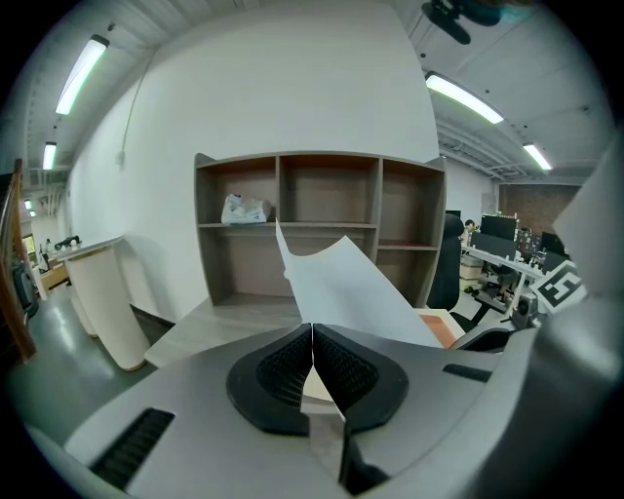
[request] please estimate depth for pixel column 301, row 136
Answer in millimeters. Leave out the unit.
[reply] 487
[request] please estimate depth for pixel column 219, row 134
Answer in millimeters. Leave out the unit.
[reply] 490
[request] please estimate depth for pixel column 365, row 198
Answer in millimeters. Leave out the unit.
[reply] 531
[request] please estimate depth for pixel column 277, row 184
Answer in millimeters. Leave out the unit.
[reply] 409
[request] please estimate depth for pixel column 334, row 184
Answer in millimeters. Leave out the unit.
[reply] 526
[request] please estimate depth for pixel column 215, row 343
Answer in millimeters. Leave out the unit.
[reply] 362
